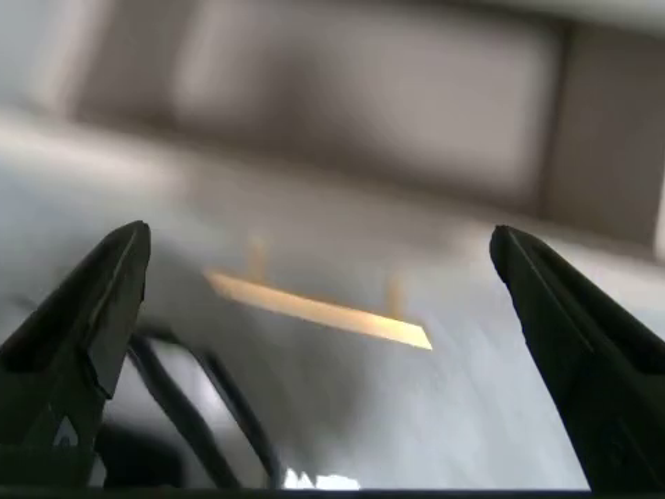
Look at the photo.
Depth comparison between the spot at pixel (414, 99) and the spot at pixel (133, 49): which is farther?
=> the spot at pixel (414, 99)
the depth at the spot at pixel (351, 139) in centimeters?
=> 39.0 cm
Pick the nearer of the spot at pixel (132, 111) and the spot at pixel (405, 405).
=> the spot at pixel (132, 111)
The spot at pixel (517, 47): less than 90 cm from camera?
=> yep
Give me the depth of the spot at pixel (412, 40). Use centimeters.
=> 39.4 cm
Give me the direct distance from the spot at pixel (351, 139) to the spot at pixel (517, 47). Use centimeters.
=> 15.9 cm
